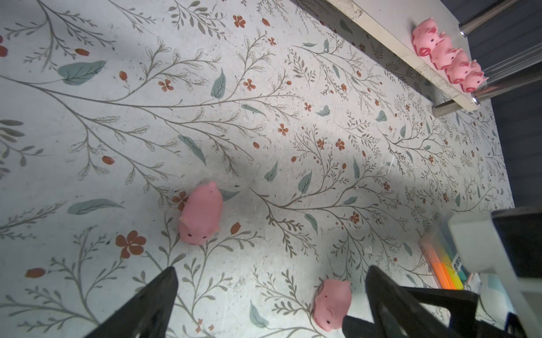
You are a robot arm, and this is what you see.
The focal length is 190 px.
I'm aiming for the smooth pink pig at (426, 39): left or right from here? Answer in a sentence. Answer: The smooth pink pig at (426, 39) lies to the gripper's right.
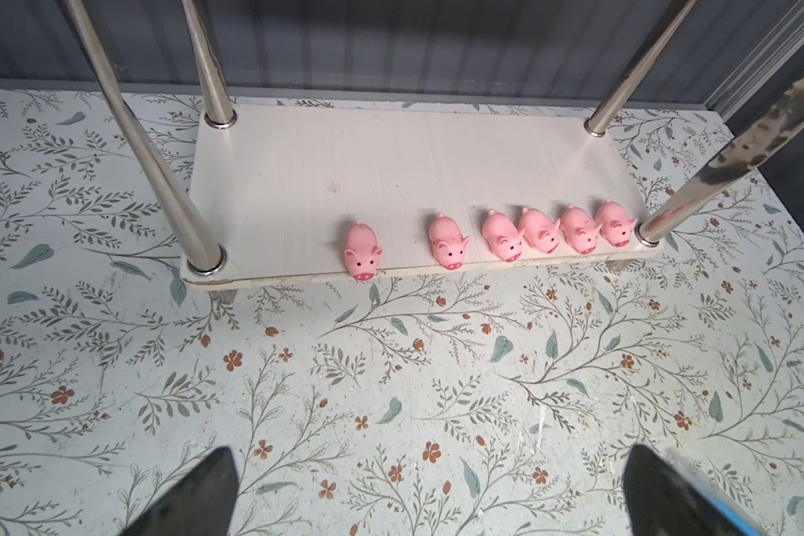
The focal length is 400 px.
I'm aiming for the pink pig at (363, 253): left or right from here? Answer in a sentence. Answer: The pink pig at (363, 253) lies to the gripper's left.
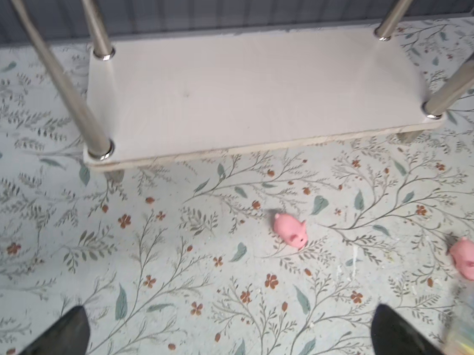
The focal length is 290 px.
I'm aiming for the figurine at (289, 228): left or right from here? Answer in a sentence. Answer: The figurine at (289, 228) lies to the gripper's right.
